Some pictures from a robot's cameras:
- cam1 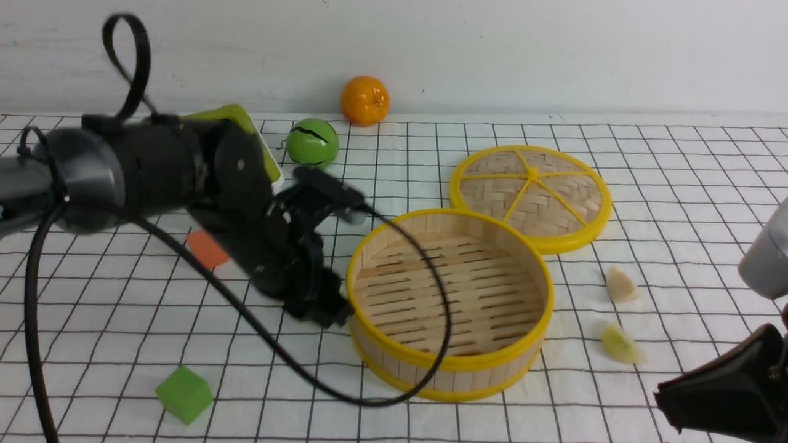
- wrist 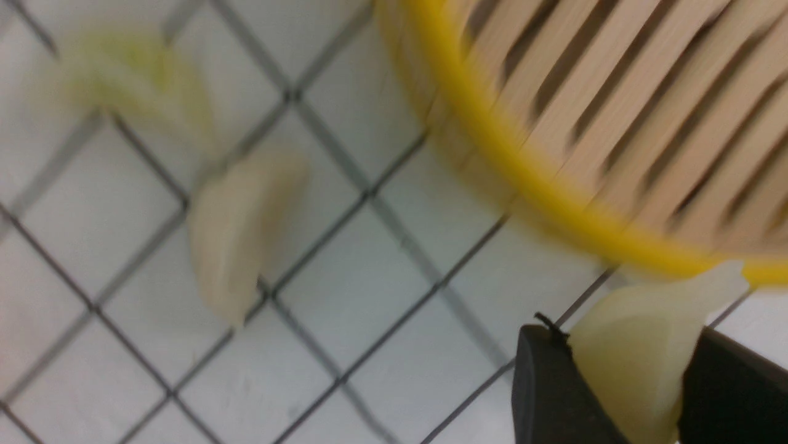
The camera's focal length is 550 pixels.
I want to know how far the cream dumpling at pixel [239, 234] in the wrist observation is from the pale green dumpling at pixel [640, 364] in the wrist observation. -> It comes to 4.8 in.
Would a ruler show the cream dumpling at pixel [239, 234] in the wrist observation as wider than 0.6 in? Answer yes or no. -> yes
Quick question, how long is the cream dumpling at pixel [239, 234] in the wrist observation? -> 2.3 in or so.
